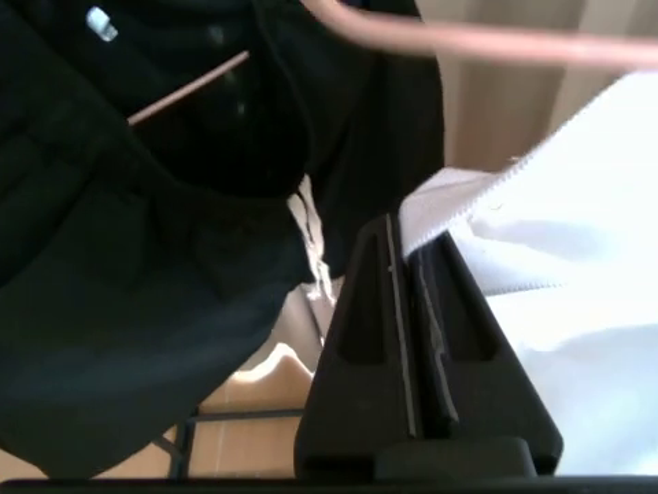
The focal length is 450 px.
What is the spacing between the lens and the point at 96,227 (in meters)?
0.26

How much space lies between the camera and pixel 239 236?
1.033ft

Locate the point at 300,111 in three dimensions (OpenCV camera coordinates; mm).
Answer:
(-18, -89, 295)

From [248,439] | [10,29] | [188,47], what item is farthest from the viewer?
[248,439]

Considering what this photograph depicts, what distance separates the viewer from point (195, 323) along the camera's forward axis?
0.35 metres

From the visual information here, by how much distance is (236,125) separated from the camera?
31.7cm

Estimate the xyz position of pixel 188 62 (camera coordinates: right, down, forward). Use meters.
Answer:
(-0.091, -0.121, 0.300)

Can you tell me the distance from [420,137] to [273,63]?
0.603 feet

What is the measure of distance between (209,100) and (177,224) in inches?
3.49

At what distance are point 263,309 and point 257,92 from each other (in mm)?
188

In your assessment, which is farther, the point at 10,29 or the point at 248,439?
the point at 248,439

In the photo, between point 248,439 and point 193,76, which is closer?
point 193,76

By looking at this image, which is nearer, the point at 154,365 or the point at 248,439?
the point at 154,365

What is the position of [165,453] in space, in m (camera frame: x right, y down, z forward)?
(-0.387, 0.491, 1.088)

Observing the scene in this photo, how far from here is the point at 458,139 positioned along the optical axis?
1.953ft

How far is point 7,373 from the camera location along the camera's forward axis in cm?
29.1

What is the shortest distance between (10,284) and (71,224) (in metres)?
0.04

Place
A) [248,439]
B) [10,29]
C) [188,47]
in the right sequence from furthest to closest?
[248,439], [188,47], [10,29]

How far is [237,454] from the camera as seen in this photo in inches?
42.66

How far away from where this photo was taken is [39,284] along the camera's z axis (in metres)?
0.26

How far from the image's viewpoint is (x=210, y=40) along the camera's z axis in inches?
11.81

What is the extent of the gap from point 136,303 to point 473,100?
440 millimetres

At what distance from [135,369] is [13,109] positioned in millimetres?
204
